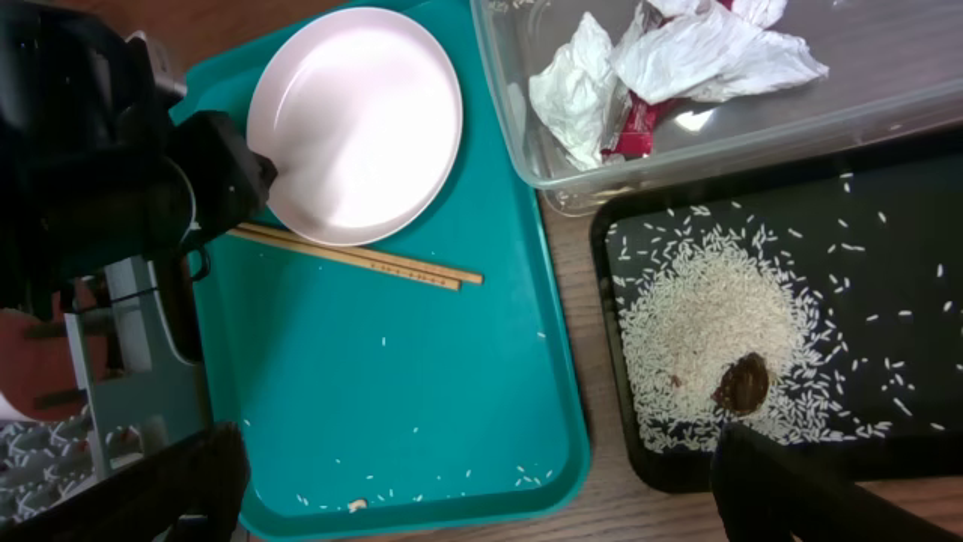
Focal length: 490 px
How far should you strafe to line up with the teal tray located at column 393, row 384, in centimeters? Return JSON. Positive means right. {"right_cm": -6.8}
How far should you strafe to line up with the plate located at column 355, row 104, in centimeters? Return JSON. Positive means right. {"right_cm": -10.2}
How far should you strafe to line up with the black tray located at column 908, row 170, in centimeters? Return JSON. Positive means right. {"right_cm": 26.6}
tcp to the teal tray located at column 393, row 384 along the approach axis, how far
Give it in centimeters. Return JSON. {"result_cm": 24.0}
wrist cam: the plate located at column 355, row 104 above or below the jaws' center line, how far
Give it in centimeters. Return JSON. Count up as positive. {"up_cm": 2.8}
